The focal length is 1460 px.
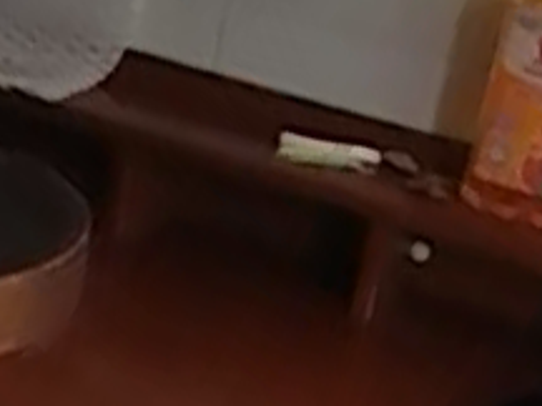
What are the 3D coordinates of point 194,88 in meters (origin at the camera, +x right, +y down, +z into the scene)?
(-0.066, -0.099, 1.255)

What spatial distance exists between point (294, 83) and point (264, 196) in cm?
11.7

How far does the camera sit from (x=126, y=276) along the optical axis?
115.6 cm

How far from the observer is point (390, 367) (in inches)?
45.75

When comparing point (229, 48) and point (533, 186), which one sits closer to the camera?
point (533, 186)

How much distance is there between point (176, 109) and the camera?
125.4 centimetres

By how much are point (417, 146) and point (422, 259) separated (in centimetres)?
9.2

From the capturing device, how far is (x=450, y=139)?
1.174m

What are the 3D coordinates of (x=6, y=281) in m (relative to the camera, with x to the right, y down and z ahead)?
(-0.177, 0.053, 0.969)

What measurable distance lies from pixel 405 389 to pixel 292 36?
31.4cm

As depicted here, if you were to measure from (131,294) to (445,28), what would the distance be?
324 mm

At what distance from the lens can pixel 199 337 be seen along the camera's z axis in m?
1.152

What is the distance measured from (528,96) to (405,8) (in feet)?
0.439

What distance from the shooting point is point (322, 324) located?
3.820 ft

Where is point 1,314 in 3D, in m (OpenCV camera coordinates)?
(-0.178, 0.074, 0.960)

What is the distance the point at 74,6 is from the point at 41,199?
0.801 ft

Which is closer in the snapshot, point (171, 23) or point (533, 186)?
point (533, 186)

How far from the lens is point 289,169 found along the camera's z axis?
1191 mm

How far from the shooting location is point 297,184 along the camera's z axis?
118.5 cm

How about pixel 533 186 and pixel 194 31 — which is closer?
pixel 533 186

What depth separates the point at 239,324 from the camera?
1158 mm
